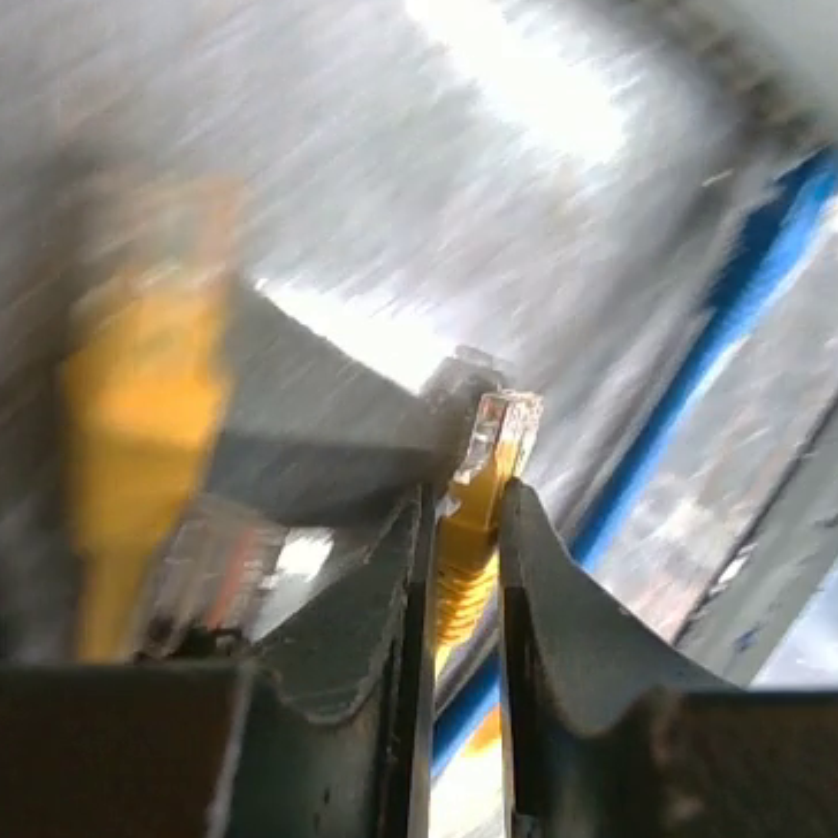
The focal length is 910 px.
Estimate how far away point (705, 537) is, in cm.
26.8
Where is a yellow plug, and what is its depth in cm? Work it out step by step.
Position in the image: (146, 387)
Edge pixels: (70, 419), (220, 424)
Span in pixels = sqrt((220 - 70)^2 + (424 - 419)^2) = 150 px
Physical span: about 1.7 cm
Depth = focal length * physical span / span in pixels = 910 * 1.7 / 150 = 10.3 cm
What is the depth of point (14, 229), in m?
0.083
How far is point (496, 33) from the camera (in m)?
0.110
